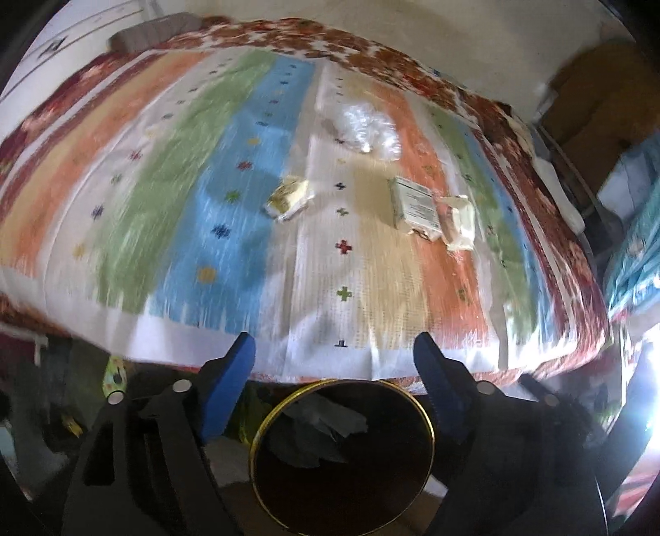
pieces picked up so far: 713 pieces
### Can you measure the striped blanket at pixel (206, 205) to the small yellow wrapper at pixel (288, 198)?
10.3 cm

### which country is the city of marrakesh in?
marrakesh is in morocco.

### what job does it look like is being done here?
it looks like bits of litter are being picked up off the striped cloth and put in a bin.

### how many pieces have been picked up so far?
713 pieces have been picked up so far.

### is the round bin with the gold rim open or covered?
it's open at the top.

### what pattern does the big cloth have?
colourful stripes with small cross-like marks

